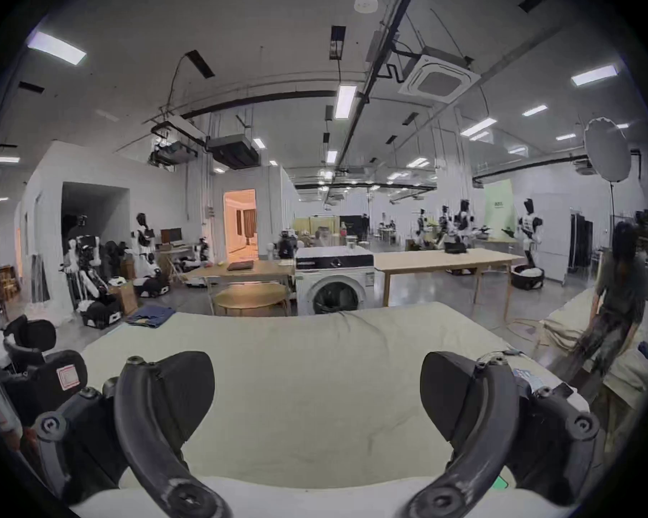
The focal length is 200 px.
At what distance from the camera does the point at column 370, row 140 appear?
25.8 ft.
So how far away from us is the point at column 275, row 325 in this picture?
3.3 ft.
I want to know how far the point at column 352, row 358 is from the camera.
2.3 ft.
